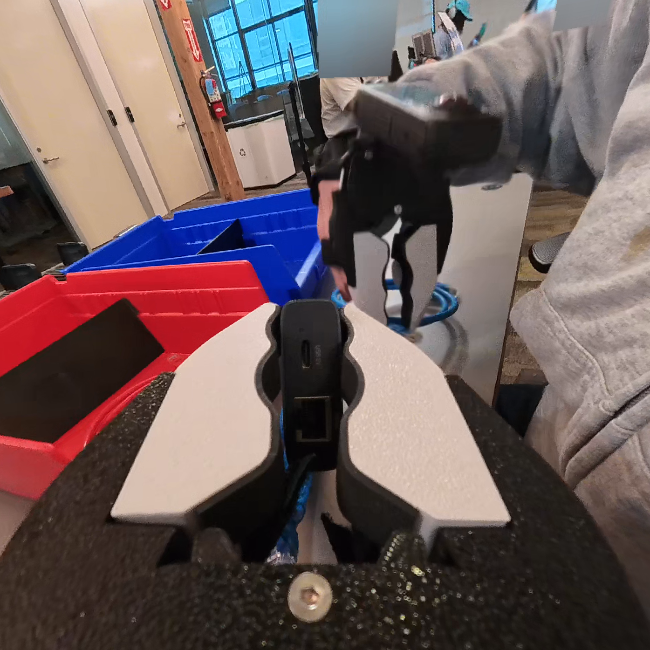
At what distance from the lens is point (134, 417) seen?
0.078 metres

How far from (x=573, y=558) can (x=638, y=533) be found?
12.2 centimetres

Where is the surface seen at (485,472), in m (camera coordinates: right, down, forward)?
(0.030, 0.028, 0.072)

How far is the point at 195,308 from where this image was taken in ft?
1.232

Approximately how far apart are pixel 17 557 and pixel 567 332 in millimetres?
217

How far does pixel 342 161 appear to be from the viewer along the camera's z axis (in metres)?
0.260

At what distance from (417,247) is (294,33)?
596.8 centimetres

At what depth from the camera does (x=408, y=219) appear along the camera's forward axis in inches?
11.18

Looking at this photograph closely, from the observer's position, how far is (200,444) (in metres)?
0.073

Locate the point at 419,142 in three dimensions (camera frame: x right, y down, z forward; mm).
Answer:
(46, -91, 193)

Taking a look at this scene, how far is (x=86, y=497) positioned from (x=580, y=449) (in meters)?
0.185

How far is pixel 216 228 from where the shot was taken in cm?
58.8

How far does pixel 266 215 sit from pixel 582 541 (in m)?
0.552

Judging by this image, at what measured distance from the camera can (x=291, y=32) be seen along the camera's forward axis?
4.934 meters

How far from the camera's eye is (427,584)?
0.167 ft

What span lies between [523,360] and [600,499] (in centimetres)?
129.2

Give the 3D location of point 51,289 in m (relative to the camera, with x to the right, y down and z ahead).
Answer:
(-0.322, -0.042, 0.425)

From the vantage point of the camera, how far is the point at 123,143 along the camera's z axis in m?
4.142
